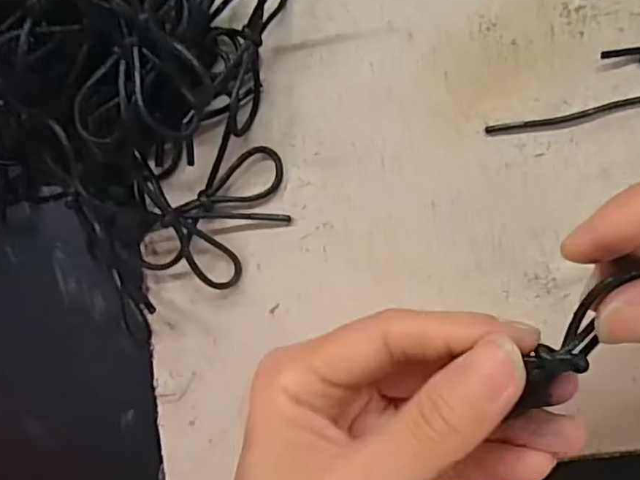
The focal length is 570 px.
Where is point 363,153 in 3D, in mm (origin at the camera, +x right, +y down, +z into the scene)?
(19, -36, 239)

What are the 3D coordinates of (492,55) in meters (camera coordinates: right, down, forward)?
(0.072, -0.076, 0.226)

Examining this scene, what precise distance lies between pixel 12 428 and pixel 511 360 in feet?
0.86

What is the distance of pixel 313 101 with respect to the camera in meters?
0.25

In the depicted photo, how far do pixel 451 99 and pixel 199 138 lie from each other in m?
0.11

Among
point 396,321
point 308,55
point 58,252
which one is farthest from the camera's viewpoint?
point 58,252

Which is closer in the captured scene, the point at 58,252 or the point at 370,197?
the point at 370,197

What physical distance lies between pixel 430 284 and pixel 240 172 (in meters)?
0.09

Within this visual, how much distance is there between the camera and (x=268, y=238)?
0.25 meters

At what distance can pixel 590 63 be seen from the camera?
21.5 centimetres

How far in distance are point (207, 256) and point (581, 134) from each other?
0.535ft

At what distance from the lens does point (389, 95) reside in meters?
0.24

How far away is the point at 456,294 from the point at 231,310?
0.10 meters

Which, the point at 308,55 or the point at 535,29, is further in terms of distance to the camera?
the point at 308,55

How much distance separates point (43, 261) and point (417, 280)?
188mm

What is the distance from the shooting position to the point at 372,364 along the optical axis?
0.16 metres

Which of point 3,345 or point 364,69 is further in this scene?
point 3,345

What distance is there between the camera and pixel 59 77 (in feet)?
0.78

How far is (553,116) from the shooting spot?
8.56 inches

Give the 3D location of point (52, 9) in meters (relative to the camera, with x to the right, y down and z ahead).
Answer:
(-0.099, -0.087, 0.233)

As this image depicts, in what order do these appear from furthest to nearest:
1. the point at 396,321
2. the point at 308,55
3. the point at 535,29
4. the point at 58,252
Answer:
the point at 58,252, the point at 308,55, the point at 535,29, the point at 396,321

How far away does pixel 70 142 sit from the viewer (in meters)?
0.24

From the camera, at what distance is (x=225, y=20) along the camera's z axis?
25.7 centimetres
